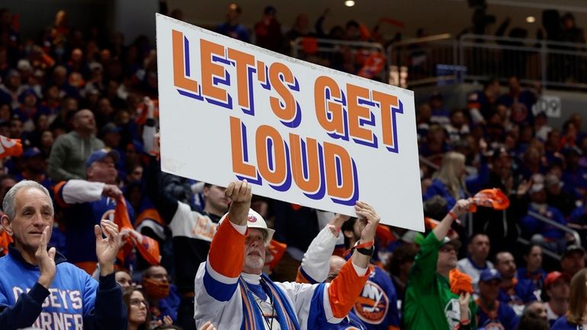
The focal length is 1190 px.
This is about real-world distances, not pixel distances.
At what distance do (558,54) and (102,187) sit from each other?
13.4 meters

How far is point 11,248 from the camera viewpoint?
4.79 m

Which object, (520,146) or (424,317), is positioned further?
(520,146)

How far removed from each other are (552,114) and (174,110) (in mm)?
14365

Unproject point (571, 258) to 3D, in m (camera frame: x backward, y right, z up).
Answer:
(-11.19, 2.61, -0.88)

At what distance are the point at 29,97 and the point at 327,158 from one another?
25.3ft

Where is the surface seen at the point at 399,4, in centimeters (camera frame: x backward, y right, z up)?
(-2150, 190, 290)

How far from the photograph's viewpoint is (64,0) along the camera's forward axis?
19141 mm

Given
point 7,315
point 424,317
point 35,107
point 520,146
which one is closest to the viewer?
point 7,315

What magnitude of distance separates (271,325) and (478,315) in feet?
14.8

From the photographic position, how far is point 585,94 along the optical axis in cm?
1916

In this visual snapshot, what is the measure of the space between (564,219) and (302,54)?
17.2 feet

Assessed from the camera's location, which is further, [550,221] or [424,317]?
[550,221]

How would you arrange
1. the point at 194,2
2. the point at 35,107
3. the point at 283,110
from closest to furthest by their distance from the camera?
1. the point at 283,110
2. the point at 35,107
3. the point at 194,2

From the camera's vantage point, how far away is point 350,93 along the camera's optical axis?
5602mm

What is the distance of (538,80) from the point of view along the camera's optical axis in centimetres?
1948

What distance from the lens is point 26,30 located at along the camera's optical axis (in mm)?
18906

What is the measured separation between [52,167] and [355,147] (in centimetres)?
434

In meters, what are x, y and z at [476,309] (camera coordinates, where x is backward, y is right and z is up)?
(-8.45, 1.29, -1.03)

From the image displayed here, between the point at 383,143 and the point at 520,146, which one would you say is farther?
the point at 520,146

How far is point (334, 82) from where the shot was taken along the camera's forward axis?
5.55 meters

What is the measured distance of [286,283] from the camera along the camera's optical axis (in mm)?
5691

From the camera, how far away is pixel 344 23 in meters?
22.1
